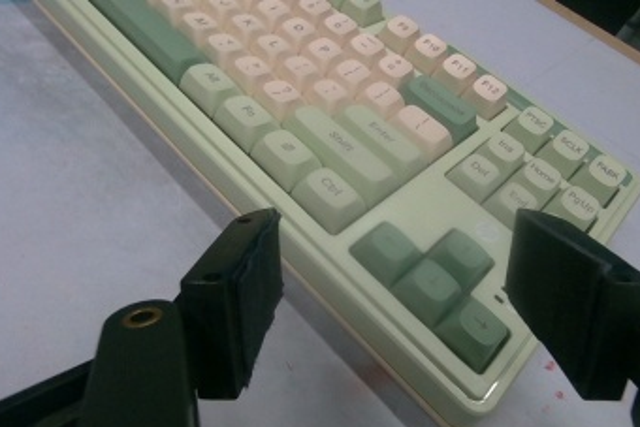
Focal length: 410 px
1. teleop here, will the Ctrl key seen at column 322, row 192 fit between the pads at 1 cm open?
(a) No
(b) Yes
a
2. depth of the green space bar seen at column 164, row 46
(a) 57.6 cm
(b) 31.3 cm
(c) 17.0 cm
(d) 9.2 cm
c
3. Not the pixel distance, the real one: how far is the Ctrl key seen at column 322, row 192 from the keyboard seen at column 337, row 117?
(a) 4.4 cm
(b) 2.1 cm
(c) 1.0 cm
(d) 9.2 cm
a
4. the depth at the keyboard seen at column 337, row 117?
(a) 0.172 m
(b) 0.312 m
a
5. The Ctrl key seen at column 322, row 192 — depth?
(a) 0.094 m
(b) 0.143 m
b
